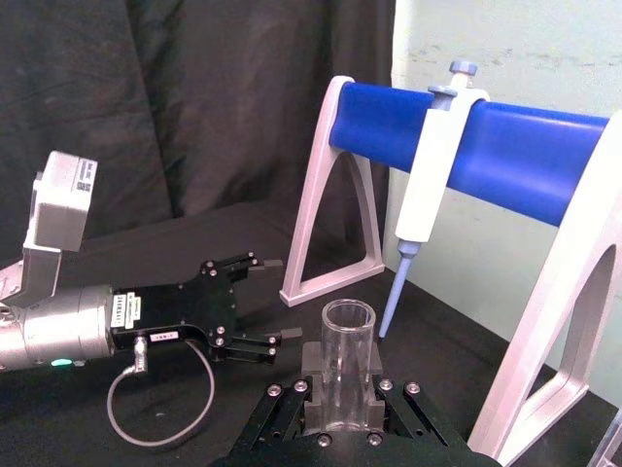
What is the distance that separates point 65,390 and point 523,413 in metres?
0.437

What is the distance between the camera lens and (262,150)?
77.6cm

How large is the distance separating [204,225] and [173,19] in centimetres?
33.8

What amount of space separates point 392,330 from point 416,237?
0.197 metres

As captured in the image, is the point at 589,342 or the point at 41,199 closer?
the point at 41,199

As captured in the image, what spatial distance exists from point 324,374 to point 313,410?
0.013 meters

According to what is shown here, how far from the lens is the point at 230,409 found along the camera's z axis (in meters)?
0.362

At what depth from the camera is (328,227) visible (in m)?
0.924

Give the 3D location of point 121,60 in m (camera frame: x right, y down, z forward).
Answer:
(-0.287, -0.264, 0.578)

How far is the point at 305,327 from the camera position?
0.467 m

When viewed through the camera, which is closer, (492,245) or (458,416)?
(458,416)

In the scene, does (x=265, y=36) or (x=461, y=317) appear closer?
(x=461, y=317)

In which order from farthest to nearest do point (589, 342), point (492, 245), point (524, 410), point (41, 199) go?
point (492, 245), point (524, 410), point (589, 342), point (41, 199)

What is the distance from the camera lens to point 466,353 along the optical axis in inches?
17.02

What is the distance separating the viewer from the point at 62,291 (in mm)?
292

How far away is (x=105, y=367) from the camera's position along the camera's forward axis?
15.83 inches

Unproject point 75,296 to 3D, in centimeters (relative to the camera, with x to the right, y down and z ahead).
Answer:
(-17.9, 4.7, 28.9)

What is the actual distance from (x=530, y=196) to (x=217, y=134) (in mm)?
583

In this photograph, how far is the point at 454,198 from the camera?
0.792 metres

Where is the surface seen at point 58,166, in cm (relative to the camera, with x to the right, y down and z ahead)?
(-13.4, -3.6, 20.2)

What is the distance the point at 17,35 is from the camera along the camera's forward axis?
1.650 feet

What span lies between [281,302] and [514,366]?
0.303 m

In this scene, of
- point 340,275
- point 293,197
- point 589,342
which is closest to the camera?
point 589,342
